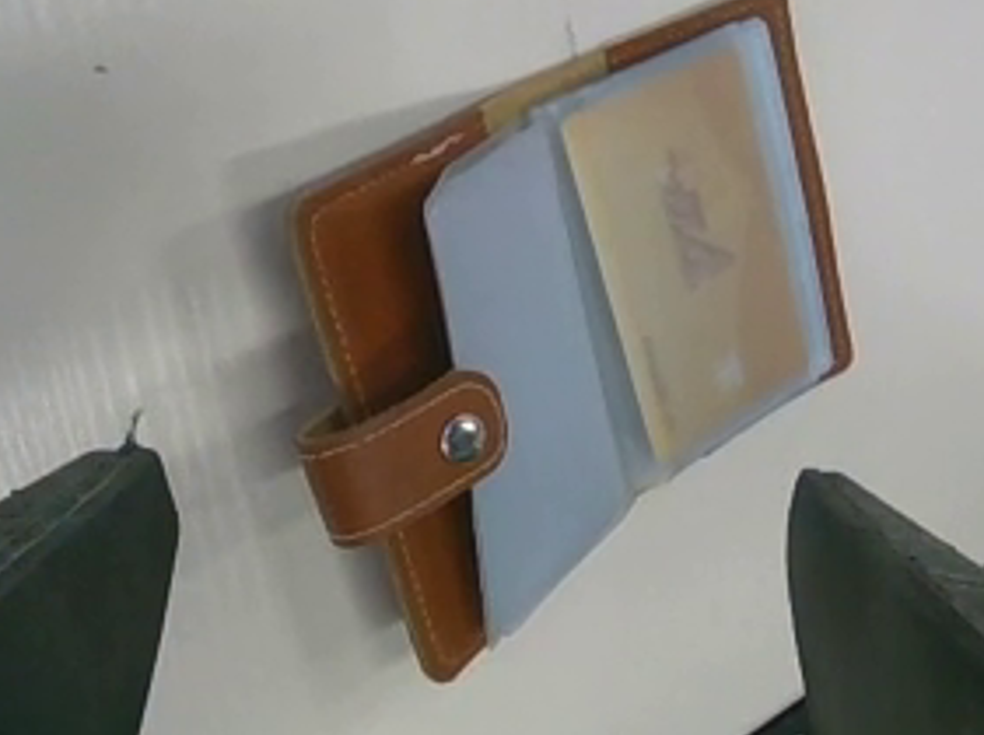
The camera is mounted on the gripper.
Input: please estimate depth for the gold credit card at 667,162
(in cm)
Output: Around 31.1cm.
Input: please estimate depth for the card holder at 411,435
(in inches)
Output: Roughly 9.5in.
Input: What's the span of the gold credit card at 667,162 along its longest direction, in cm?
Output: around 8.8cm
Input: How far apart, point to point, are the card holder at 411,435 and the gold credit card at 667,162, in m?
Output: About 0.105m.
